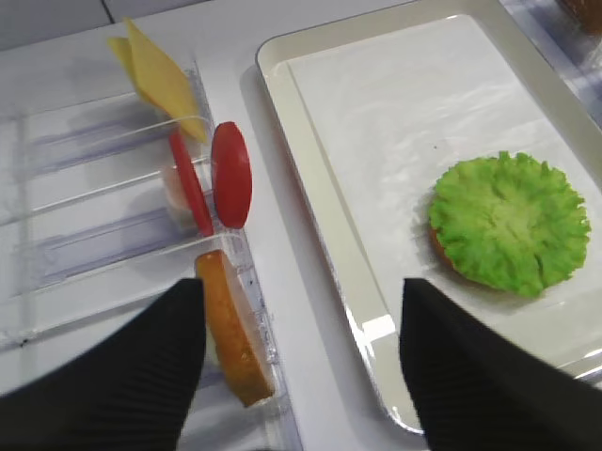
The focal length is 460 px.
If I'm looking through this camera, how far away is the surface at (x=57, y=166), in m? ~0.421m.
If I'm looking through this camera, how far away is the surface at (x=87, y=86), in m? ~0.467m.
If I'm looking through this camera, how far away is the surface at (x=327, y=113), in m? ~0.436m.
If I'm looking through this camera, how far away is the surface at (x=87, y=359), in m? ~0.079m.
If I'm looking through this camera, how far away is the surface at (x=488, y=250), in m? ~0.341m.
